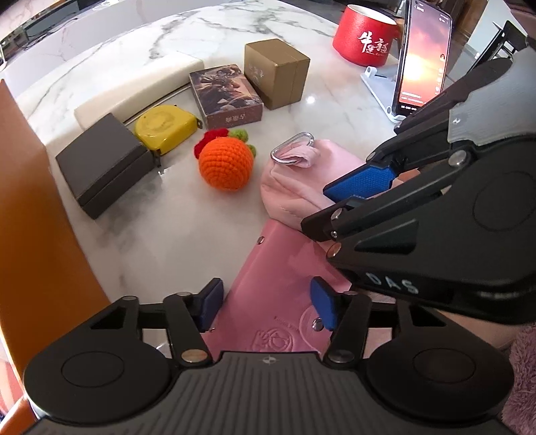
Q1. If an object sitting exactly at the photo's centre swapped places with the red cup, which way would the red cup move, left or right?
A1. left

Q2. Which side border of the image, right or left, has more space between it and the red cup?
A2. left

